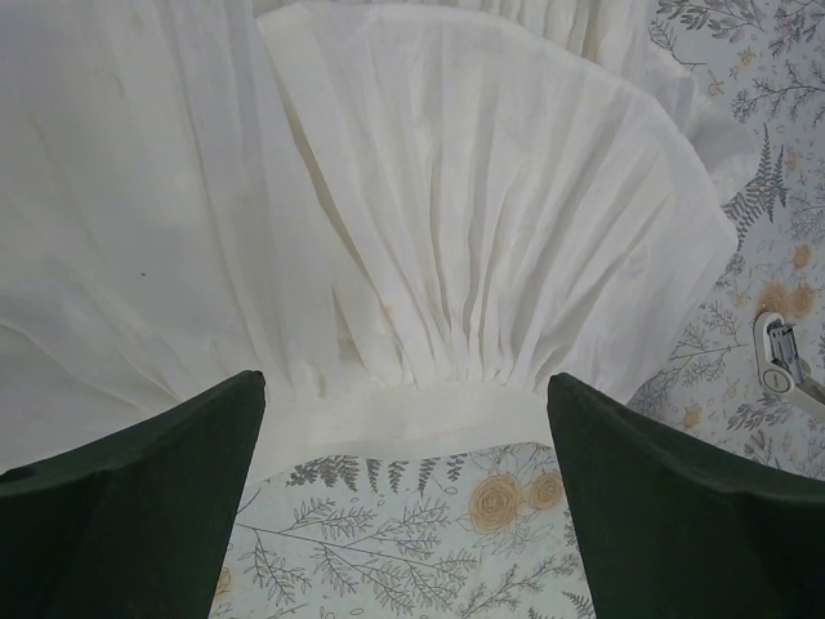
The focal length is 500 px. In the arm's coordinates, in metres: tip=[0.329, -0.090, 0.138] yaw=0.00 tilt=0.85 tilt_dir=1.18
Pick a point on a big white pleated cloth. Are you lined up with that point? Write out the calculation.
Big white pleated cloth: pixel (407, 212)
Going straight down, the gripper lands at: (335, 341)
Error right in the picture ≈ 0.039 m
Error up in the picture ≈ 0.058 m
Picture right, in the arm's axes = (cos(yaw), sin(yaw)) = (cos(0.00), sin(0.00)) = (1.000, 0.000)
Picture up, in the arm's axes = (-sin(yaw), cos(yaw)) = (0.000, 1.000)
Move = error right · picture right + error up · picture up = 0.039 · (1.000, 0.000) + 0.058 · (0.000, 1.000) = (0.039, 0.058) m
Goal = tip + move = (0.329, -0.090) + (0.039, 0.058) = (0.368, -0.032) m
Length of the move = √(0.039² + 0.058²) = 0.070 m
Lined up (within 0.02 m)? 0.070 ≥ 0.02, so no
